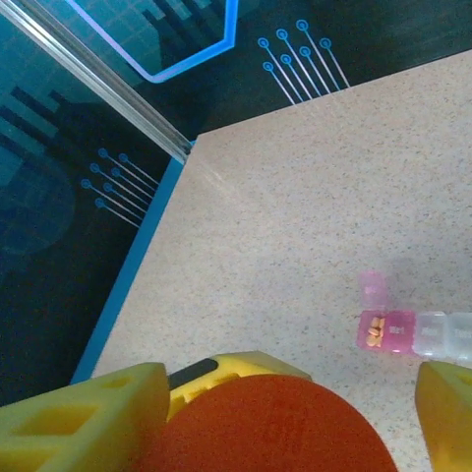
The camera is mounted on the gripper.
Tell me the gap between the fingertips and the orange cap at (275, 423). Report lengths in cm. approximately 2 cm
